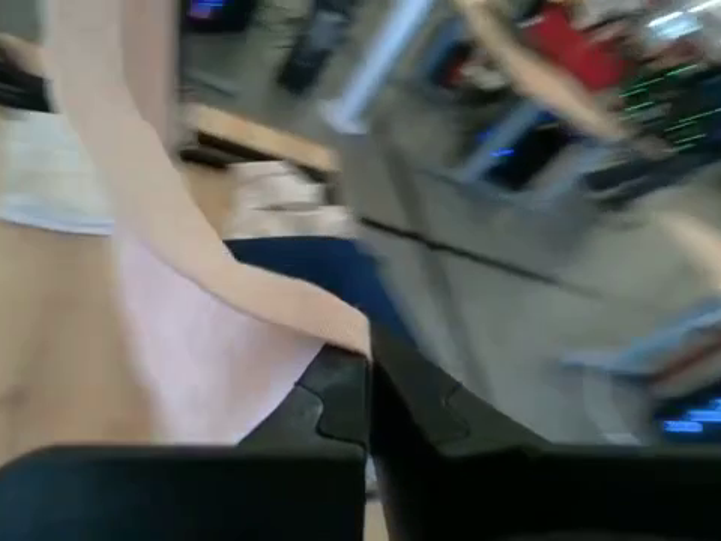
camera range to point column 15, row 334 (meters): 0.479
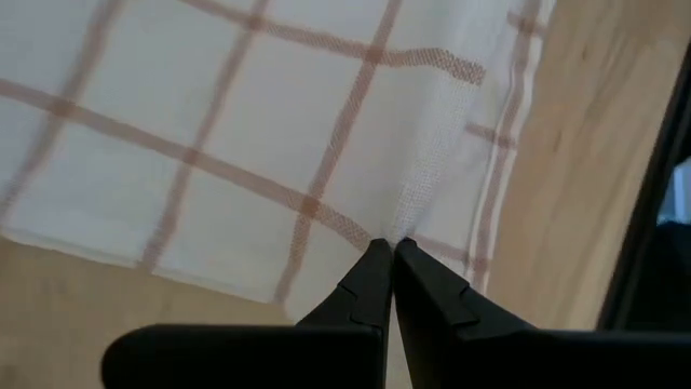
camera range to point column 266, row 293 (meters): 0.162
